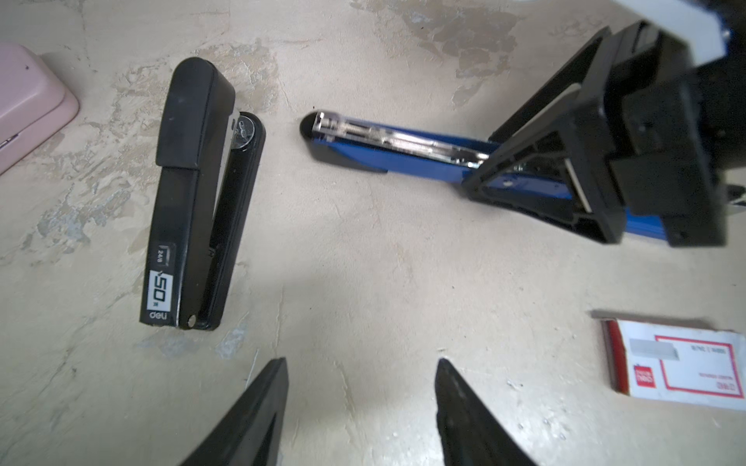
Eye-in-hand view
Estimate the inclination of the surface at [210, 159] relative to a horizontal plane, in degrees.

89 deg.

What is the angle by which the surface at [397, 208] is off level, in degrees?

0 deg.

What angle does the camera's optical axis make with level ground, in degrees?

74 deg.

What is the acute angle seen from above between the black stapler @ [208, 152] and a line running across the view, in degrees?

84 deg.

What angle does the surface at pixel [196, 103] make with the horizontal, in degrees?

10 deg.

